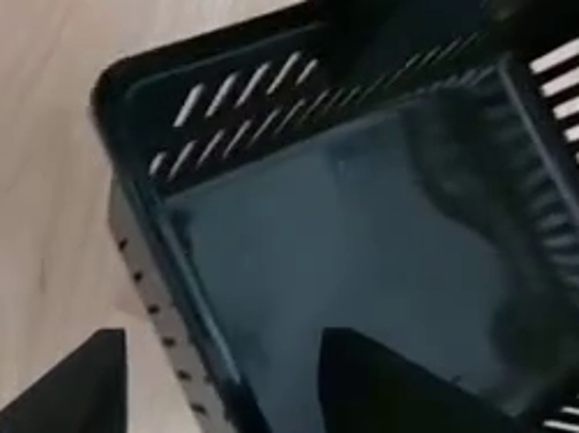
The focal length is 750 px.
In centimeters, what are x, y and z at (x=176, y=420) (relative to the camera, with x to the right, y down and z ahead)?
(-3.4, 6.0, 21.6)

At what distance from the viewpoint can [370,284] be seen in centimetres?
18.2

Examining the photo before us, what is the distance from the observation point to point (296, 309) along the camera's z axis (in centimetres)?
17.2

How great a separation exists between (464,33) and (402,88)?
0.021 m

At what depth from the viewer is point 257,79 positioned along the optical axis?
132mm

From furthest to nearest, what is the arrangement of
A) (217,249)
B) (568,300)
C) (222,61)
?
(568,300) > (217,249) > (222,61)

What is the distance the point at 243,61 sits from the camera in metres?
0.123

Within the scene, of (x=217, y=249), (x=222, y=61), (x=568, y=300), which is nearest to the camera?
(x=222, y=61)

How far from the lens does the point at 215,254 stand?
16.4 cm

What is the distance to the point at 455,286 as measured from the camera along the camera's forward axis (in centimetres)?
19.4

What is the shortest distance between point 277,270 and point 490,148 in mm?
68

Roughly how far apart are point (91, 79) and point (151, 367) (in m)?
0.086

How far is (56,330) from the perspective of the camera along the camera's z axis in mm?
201

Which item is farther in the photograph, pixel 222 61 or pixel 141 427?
pixel 141 427

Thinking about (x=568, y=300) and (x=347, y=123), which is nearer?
(x=347, y=123)

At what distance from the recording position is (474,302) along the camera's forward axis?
0.641ft

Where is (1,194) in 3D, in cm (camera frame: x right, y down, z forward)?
(-8.0, -0.6, 19.7)

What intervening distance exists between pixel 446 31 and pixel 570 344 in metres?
0.104

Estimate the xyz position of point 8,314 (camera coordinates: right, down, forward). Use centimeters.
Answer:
(-7.7, 2.7, 19.5)

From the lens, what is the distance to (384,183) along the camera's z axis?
18.7cm

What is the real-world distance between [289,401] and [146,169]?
0.079m

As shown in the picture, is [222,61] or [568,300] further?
[568,300]

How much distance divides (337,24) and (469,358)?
9.7 centimetres
